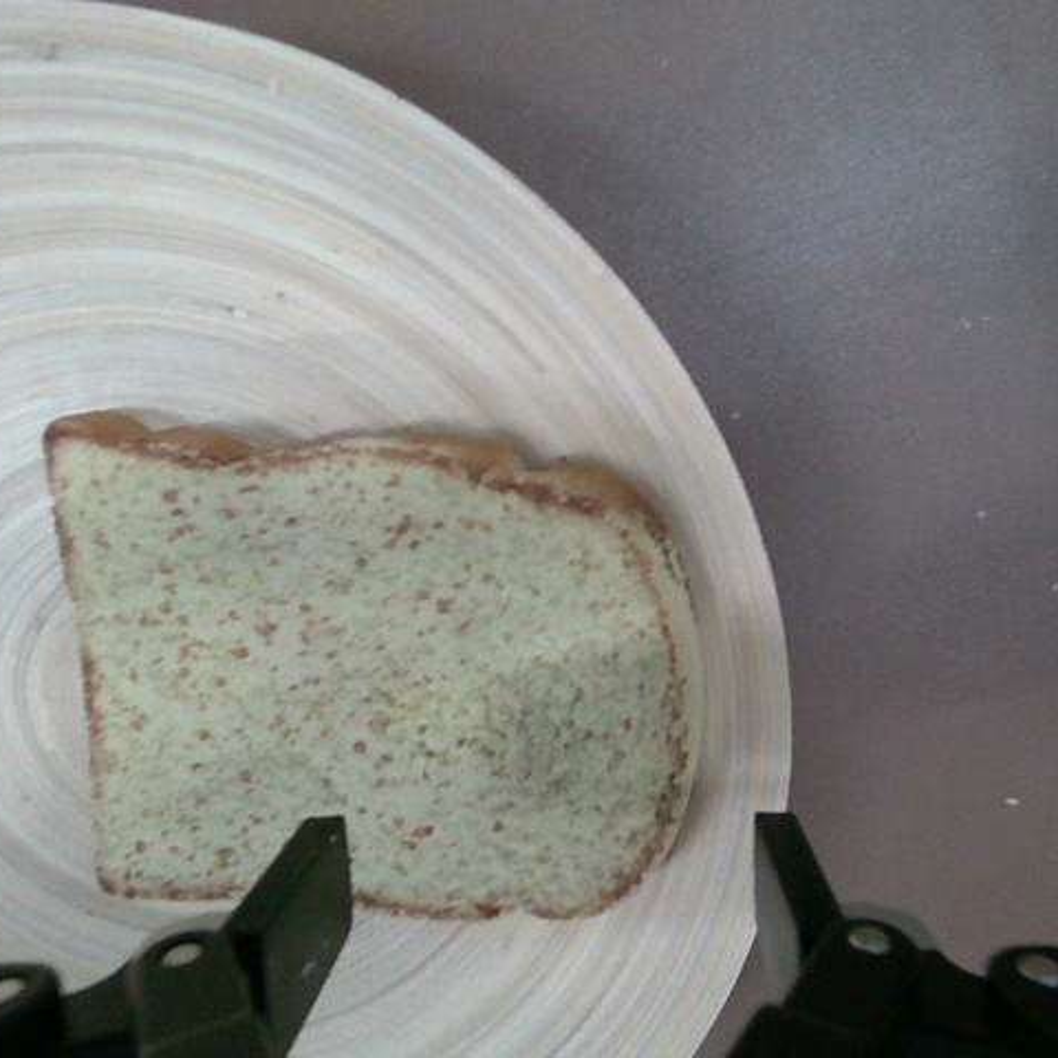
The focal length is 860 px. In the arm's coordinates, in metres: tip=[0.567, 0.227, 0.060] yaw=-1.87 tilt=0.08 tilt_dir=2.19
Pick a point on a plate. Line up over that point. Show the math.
Plate: at (177, 219)
Where the gripper would land: (560, 793)
Error right in the picture ≈ -0.079 m
Error up in the picture ≈ 0.122 m
Picture right, in the arm's axes = (cos(yaw), sin(yaw)) = (cos(-1.87), sin(-1.87)) = (-0.295, -0.956)
Picture up, in the arm's axes = (-sin(yaw), cos(yaw)) = (0.956, -0.295)
Move = error right * picture right + error up * picture up = -0.079 * (-0.295, -0.956) + 0.122 * (0.956, -0.295) = (0.140, 0.040) m
New position = tip + move = (0.567, 0.227) + (0.140, 0.040) = (0.707, 0.267) m
Distance to move = sqrt(0.140^2 + 0.040^2) = 0.146 m
Lined up before the move (within 0.02 m)? 0.146 >= 0.02, so no
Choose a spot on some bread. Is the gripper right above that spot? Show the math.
Bread: at (422, 638)
Where the gripper would land: (560, 793)
Error right in the picture ≈ -0.029 m
Error up in the picture ≈ 0.034 m
Picture right, in the arm's axes = (cos(yaw), sin(yaw)) = (cos(-1.87), sin(-1.87)) = (-0.295, -0.956)
Picture up, in the arm's axes = (-sin(yaw), cos(yaw)) = (0.956, -0.295)
Move = error right * picture right + error up * picture up = -0.029 * (-0.295, -0.956) + 0.034 * (0.956, -0.295) = (0.041, 0.018) m
New position = tip + move = (0.567, 0.227) + (0.041, 0.018) = (0.608, 0.245) m
Distance to move = sqrt(0.041^2 + 0.018^2) = 0.045 m
Lined up (within 0.02 m)? 0.045 >= 0.02, so no
